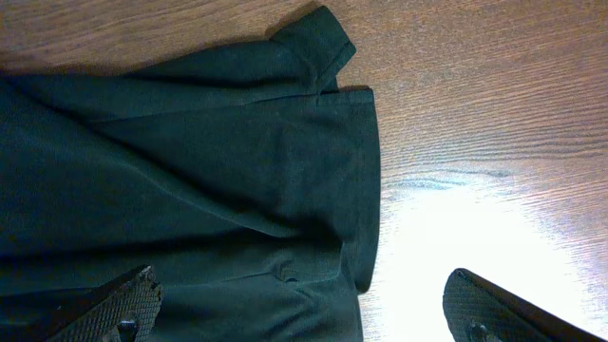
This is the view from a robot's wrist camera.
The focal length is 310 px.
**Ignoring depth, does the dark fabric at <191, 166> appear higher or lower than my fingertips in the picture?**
In the picture, the dark fabric at <191, 166> appears higher than the fingertips.

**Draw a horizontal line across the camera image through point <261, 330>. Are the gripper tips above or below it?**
In the camera image, the gripper tips are above point <261, 330>.

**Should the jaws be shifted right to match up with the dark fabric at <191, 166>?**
No.

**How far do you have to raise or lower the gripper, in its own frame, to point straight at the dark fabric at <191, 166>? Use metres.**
Move the gripper 0.034 m down.

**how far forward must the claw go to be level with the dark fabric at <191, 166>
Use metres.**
0.163 m more.

